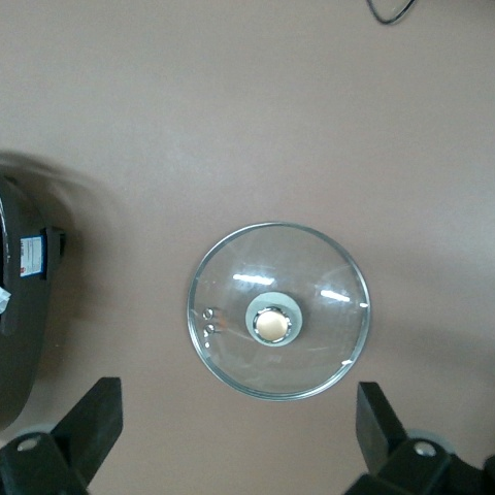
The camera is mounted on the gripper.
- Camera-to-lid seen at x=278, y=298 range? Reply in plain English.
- About 49.6 cm from the camera.
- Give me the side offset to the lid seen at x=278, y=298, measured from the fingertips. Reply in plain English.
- 2.7 cm right or so.
